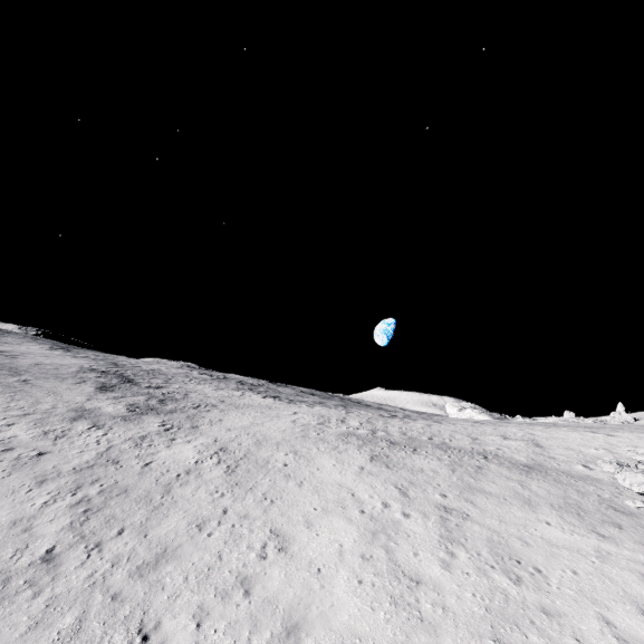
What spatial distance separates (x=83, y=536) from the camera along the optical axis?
985 centimetres

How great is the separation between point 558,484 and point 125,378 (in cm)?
4297

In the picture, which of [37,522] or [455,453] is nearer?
[37,522]

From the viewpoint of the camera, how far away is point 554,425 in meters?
28.4

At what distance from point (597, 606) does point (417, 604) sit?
150 inches

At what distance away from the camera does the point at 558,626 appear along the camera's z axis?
6.92 metres

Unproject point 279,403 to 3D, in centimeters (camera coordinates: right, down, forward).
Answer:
(-480, 945, 4001)

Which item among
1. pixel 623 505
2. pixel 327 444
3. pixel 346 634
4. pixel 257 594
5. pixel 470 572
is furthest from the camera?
pixel 327 444

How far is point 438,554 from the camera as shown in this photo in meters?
9.39

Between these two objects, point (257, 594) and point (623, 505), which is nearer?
point (257, 594)

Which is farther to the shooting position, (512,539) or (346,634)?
(512,539)

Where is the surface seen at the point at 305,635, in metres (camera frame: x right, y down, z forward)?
(-0.33, 6.21, 6.77)

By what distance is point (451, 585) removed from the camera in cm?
818

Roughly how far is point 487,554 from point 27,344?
3778 inches

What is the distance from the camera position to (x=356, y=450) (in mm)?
19222

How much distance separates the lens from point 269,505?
12221mm

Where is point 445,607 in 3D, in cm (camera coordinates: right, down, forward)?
(269, 624, 750)

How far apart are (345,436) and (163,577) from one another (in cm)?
1516

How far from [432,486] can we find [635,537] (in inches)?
241

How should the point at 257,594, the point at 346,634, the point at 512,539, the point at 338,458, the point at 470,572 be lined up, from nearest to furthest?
the point at 346,634 → the point at 257,594 → the point at 470,572 → the point at 512,539 → the point at 338,458

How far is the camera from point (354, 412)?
3778 centimetres

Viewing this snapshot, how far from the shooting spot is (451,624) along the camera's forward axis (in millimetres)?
7043

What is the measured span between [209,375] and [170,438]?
5714 cm
